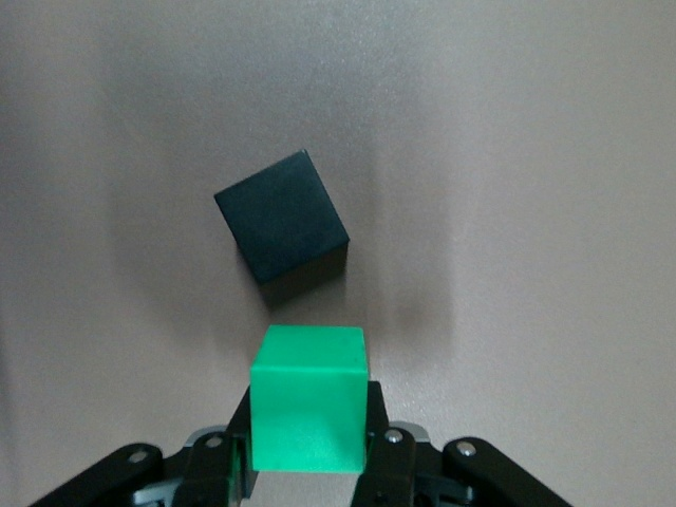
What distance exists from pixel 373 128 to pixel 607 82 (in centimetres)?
9.7

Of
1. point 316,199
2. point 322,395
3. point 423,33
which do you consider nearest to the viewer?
point 322,395

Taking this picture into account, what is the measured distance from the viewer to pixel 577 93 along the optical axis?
16.5 centimetres

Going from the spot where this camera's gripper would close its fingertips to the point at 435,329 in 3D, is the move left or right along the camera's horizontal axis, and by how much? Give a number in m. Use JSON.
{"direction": "right", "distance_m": 0.051}

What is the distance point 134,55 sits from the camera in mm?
166

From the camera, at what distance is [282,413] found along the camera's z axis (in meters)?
0.12

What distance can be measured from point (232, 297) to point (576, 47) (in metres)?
0.17

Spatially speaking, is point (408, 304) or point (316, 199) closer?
point (316, 199)

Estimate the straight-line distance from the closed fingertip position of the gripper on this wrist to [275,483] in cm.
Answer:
4.5

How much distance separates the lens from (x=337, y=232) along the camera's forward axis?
5.35 inches

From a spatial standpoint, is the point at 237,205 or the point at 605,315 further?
the point at 605,315

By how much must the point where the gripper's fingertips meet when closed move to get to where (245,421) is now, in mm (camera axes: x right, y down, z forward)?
(-19, -7, -35)

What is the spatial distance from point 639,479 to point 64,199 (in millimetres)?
272

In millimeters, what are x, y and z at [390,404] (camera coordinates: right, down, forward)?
(21, 63, 174)

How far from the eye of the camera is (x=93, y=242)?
17.1cm

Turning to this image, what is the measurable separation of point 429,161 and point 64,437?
7.73 inches

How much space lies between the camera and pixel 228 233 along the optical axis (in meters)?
0.17

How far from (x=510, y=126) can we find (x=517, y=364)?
0.327ft

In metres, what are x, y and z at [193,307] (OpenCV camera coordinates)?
(-0.062, 0.022, 0.172)

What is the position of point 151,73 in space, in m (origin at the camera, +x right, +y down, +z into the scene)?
(-0.078, -0.075, 0.167)

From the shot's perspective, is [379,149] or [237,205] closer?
[237,205]

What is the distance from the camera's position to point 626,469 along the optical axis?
0.17 m

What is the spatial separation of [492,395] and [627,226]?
0.296 ft

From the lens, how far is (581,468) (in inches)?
6.88

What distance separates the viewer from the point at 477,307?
6.74 inches

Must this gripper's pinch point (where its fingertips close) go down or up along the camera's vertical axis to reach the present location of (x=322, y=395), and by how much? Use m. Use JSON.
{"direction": "up", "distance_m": 0.020}

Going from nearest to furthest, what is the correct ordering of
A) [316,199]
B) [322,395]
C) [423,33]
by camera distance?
[322,395] < [316,199] < [423,33]
